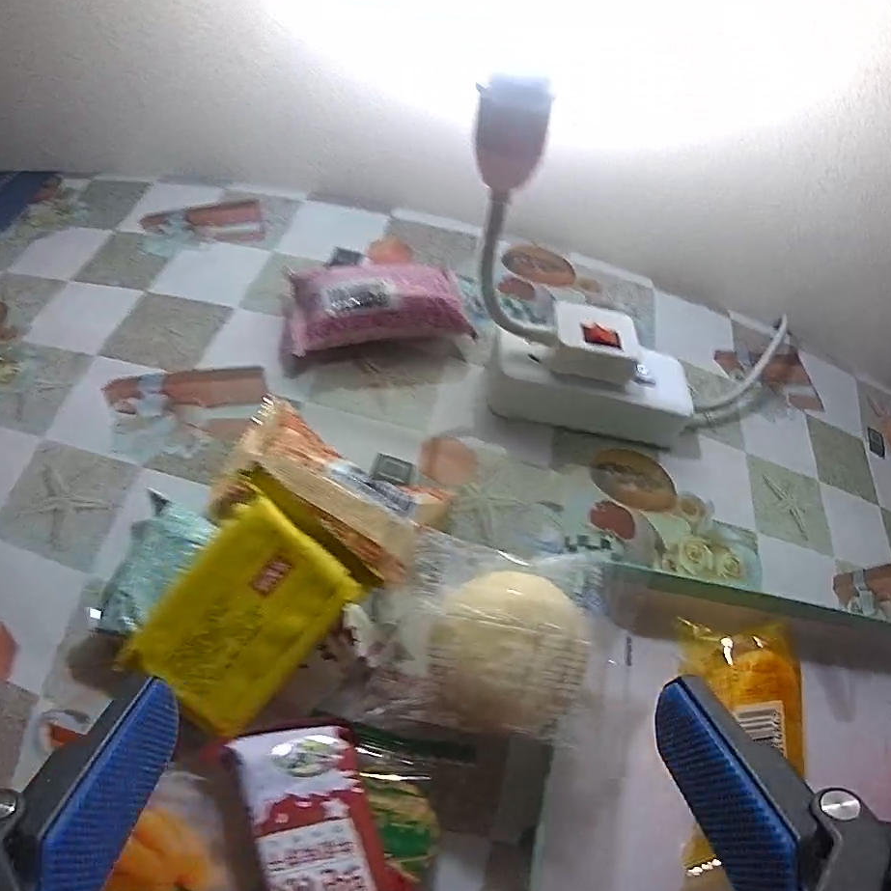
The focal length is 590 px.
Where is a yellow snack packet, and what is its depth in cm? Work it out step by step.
Pixel: (262, 593)
Opposite edges: (185, 571), (296, 665)
Apparent size = √((296 − 185)² + (665 − 571)²) = 145 px
True size ≈ 4.9 cm
Depth = focal length × true size ÷ apparent size = 590 × 4.9 ÷ 145 = 19.9 cm
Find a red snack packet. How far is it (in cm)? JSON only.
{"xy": [326, 872], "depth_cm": 15.9}
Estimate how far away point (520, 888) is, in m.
0.203
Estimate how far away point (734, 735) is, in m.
0.084
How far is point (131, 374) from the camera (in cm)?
30.2
